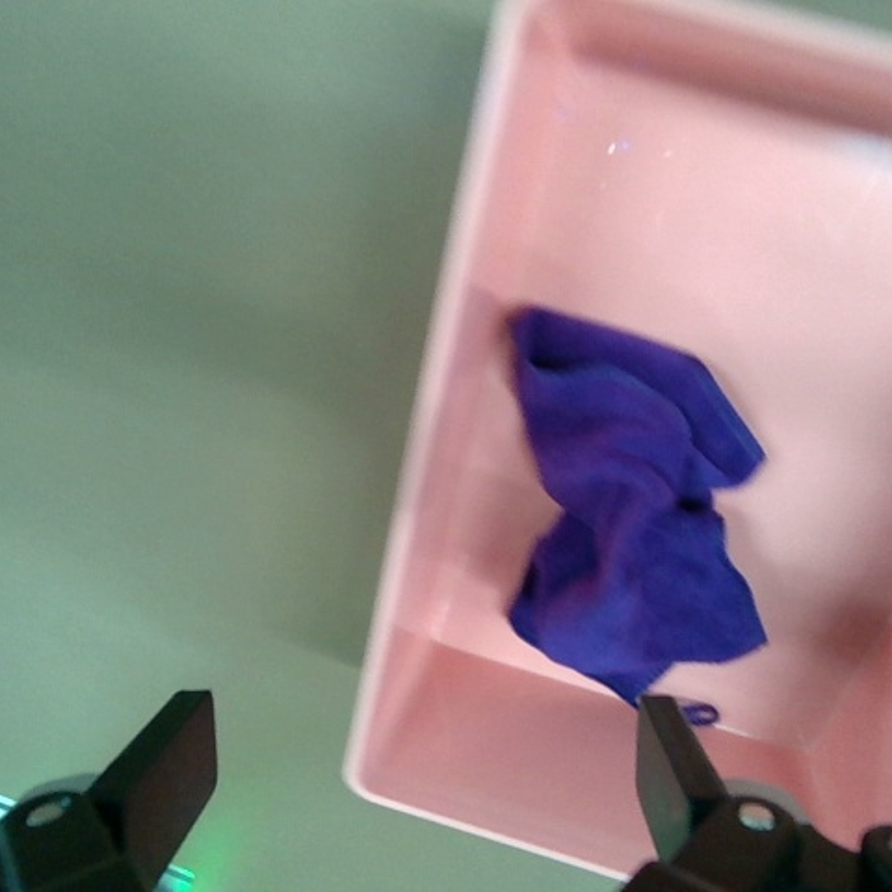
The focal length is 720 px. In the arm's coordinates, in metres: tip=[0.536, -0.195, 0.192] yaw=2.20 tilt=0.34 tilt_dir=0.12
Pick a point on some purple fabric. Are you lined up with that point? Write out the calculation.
Purple fabric: at (632, 590)
Where the gripper would land: (521, 423)
Offset right in the image ≈ 0.052 m
Offset up in the image ≈ -0.048 m
Image right, in the arm's axes = (cos(yaw), sin(yaw)) = (cos(2.20), sin(2.20)) = (-0.589, 0.808)
Image up, in the arm's axes = (-sin(yaw), cos(yaw)) = (-0.808, -0.589)
Move = offset right × image right + offset up × image up = 0.052 × (-0.589, 0.808) + (-0.048) × (-0.808, -0.589) = (0.008, 0.070) m
Target = tip + move = (0.536, -0.195) + (0.008, 0.070) = (0.544, -0.125) m
Distance to move = √(0.008² + 0.070²) = 0.070 m
Lined up (within 0.02 m)? 0.070 ≥ 0.02, so no
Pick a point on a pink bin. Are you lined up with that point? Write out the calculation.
Pink bin: at (714, 181)
Where the gripper would land: (521, 423)
Offset right in the image ≈ 0.073 m
Offset up in the image ≈ 0.102 m
Image right, in the arm's axes = (cos(yaw), sin(yaw)) = (cos(2.20), sin(2.20)) = (-0.589, 0.808)
Image up, in the arm's axes = (-sin(yaw), cos(yaw)) = (-0.808, -0.589)
Move = offset right × image right + offset up × image up = 0.073 × (-0.589, 0.808) + 0.102 × (-0.808, -0.589) = (-0.125, -0.001) m
Target = tip + move = (0.536, -0.195) + (-0.125, -0.001) = (0.411, -0.196) m
Distance to move = √((-0.125)² + (-0.001)²) = 0.125 m
Lined up (within 0.02 m)? 0.125 ≥ 0.02, so no
